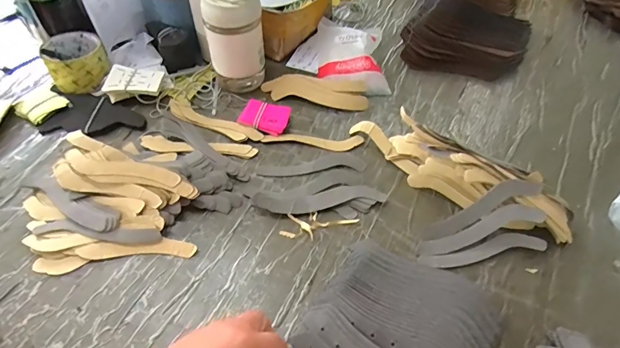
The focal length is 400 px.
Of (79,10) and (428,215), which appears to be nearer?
(428,215)

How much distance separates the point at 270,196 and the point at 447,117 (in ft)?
1.02

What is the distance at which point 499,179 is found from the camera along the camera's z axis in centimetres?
48.4

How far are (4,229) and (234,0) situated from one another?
406mm

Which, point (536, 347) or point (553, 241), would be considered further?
point (553, 241)

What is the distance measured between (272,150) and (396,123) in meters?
0.19

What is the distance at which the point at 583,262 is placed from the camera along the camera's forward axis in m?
0.46

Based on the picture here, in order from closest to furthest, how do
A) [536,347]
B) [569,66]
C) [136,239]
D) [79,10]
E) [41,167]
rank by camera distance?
[536,347] → [136,239] → [41,167] → [79,10] → [569,66]

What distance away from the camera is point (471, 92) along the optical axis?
0.65m

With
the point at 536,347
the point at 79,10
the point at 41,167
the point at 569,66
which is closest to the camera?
the point at 536,347

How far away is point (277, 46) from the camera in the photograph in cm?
67.6

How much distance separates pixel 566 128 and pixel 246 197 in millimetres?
487

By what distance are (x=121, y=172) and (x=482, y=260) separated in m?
0.44

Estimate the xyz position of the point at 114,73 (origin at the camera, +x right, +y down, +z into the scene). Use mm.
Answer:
(-300, -155, 610)

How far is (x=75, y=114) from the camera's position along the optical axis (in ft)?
1.95

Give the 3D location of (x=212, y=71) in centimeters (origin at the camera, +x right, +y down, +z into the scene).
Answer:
(-16.0, -16.8, 65.0)

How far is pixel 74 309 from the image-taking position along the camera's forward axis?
1.380 feet

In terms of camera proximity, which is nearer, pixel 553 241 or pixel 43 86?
pixel 553 241

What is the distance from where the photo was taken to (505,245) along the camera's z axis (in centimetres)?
46.9

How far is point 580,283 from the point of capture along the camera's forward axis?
0.45m

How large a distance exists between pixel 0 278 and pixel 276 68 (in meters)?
0.48

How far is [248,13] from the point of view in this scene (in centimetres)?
54.8

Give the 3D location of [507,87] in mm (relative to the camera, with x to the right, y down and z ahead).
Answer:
(329, -145, 662)
